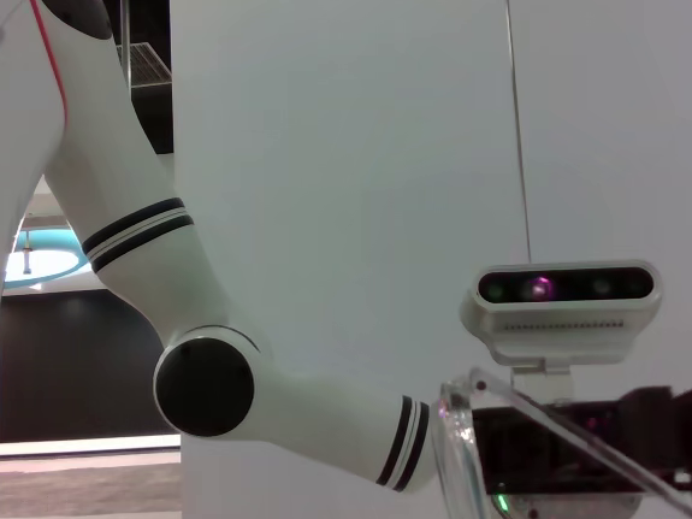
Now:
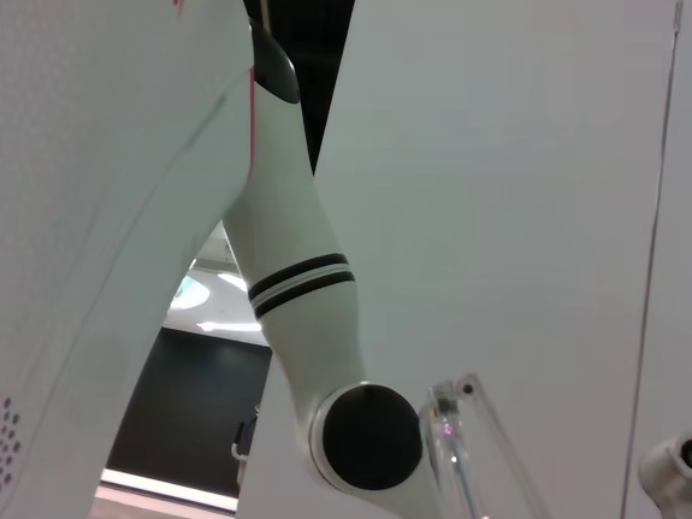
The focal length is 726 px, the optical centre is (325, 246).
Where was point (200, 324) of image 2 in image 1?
hidden
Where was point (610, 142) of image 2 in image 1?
out of view
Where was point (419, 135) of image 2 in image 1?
[268, 33]
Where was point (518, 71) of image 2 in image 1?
out of view
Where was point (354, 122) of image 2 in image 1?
[199, 34]
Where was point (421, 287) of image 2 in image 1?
[306, 187]
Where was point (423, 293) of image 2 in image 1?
[309, 193]
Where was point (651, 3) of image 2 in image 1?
out of view
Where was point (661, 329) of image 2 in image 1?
[537, 171]
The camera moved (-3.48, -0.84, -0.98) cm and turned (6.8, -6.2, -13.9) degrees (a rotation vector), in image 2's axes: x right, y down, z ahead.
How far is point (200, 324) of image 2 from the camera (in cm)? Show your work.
Same point in image 1: hidden, so can't triangulate
Depth: about 339.2 cm
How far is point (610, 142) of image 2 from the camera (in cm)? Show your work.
Same point in image 1: out of view, so can't triangulate
Depth: about 78.3 cm
